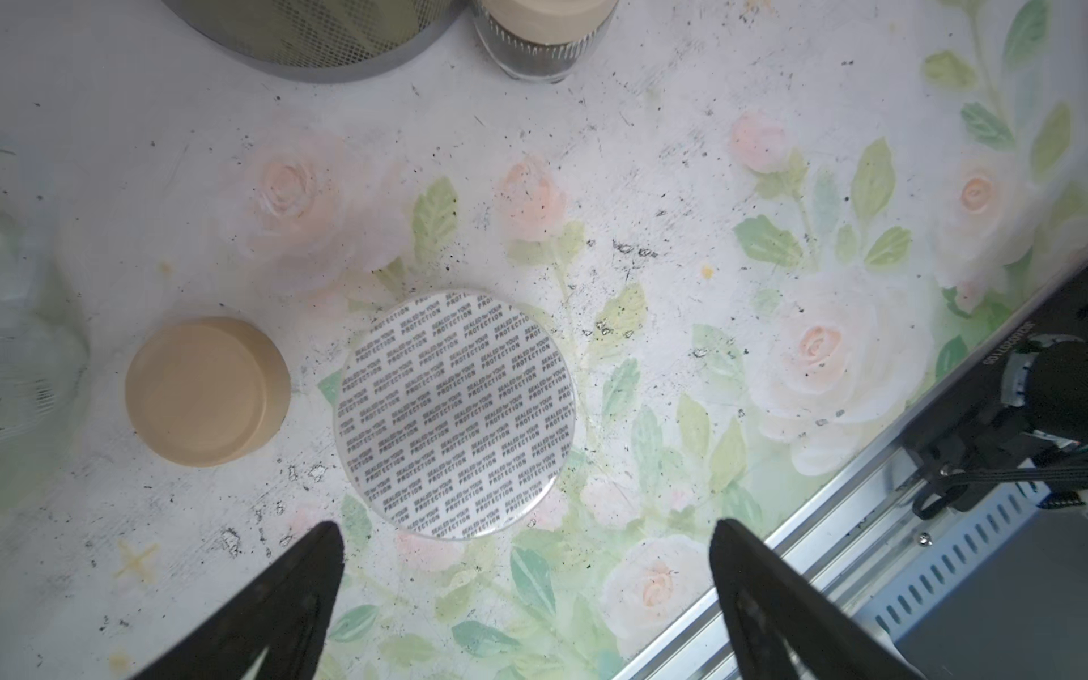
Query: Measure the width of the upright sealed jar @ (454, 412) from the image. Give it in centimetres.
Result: ~8.3 cm
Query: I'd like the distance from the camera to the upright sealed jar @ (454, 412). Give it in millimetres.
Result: ~133 mm
